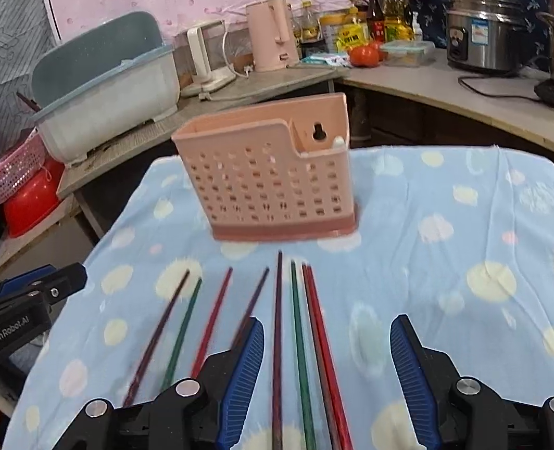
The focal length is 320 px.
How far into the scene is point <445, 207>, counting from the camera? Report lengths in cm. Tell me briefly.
Point <445, 207> is at a depth of 35.3 centimeters.

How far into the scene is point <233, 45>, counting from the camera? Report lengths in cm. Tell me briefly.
Point <233, 45> is at a depth of 100.5 centimeters.

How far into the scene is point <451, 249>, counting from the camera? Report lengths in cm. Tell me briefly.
Point <451, 249> is at a depth of 29.9 centimeters.

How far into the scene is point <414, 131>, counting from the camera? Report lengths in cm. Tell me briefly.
Point <414, 131> is at a depth of 84.4 centimeters.

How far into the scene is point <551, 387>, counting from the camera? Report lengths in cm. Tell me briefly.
Point <551, 387> is at a depth of 15.6 centimeters.

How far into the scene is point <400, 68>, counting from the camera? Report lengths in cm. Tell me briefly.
Point <400, 68> is at a depth of 84.7 centimeters.

